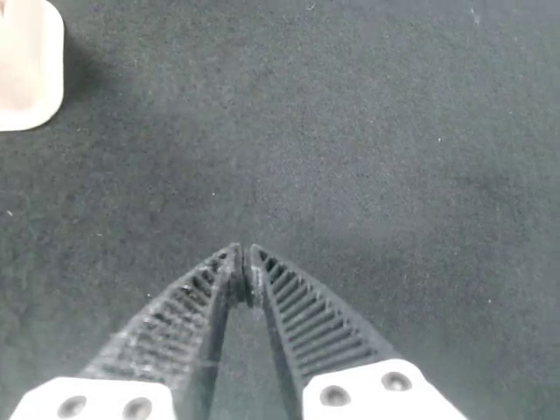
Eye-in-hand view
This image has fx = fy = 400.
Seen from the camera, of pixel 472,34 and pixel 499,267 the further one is pixel 472,34.
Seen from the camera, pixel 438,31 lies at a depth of 0.232 meters.
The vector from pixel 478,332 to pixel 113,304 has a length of 0.163 meters.
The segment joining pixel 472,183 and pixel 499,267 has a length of 0.044 meters.
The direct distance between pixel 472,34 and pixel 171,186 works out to 0.195 meters.
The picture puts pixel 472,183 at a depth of 0.206 meters.
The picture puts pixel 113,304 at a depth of 0.168 meters.
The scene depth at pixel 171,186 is 0.186 meters.
